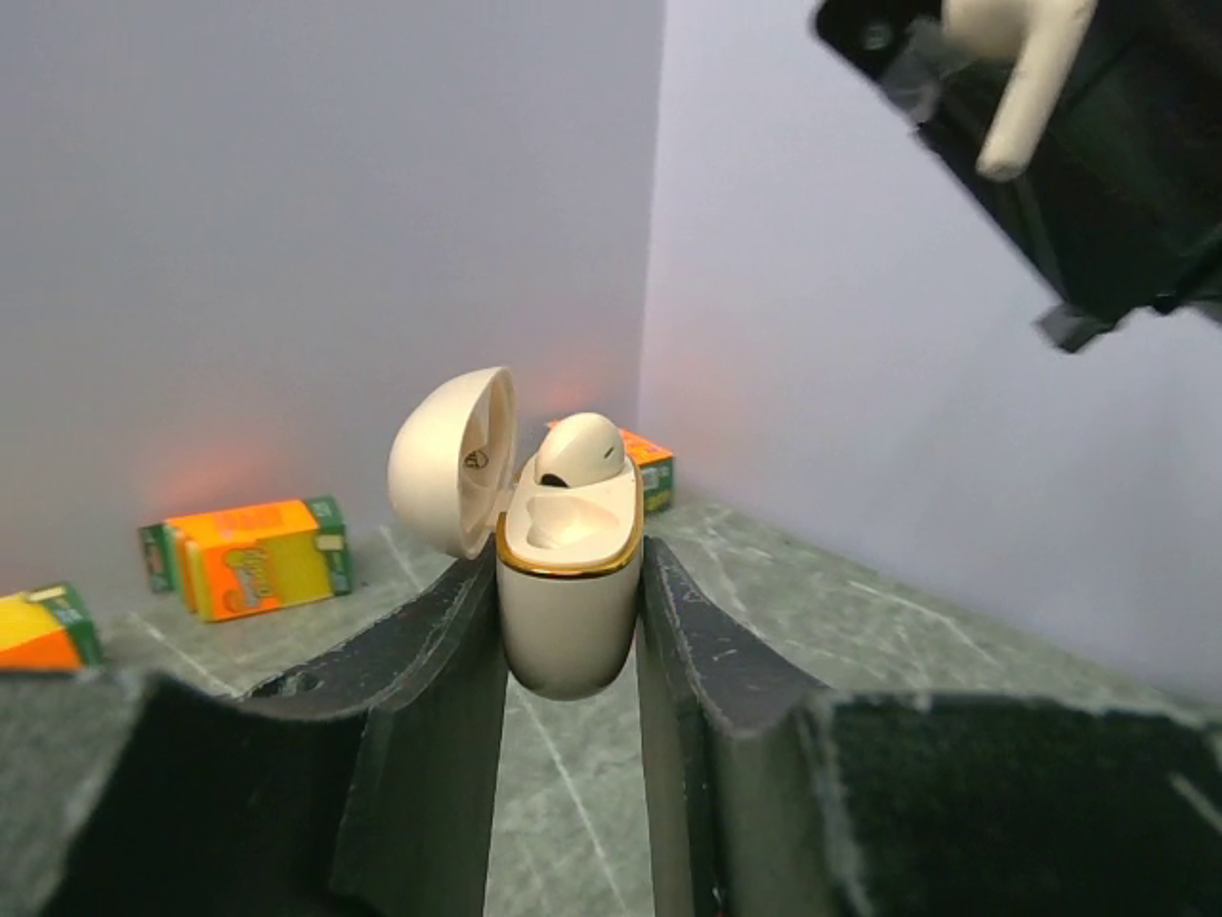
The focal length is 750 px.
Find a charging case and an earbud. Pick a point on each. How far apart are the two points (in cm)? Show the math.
Charging case: pixel (566, 539), depth ≈ 11.6 cm
Earbud: pixel (583, 447), depth ≈ 13.1 cm
Difference across the image ≈ 1.5 cm
Depth difference = 13.1 - 11.6 = 1.5 cm
Total distance = sqrt(difference across the image^2 + depth difference^2) = sqrt(1.5^2 + 1.5^2) = 2.1 cm
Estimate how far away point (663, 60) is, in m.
0.844
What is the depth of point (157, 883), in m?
0.038
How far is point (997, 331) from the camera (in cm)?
66.5
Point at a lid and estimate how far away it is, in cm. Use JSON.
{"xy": [451, 453], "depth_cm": 10.9}
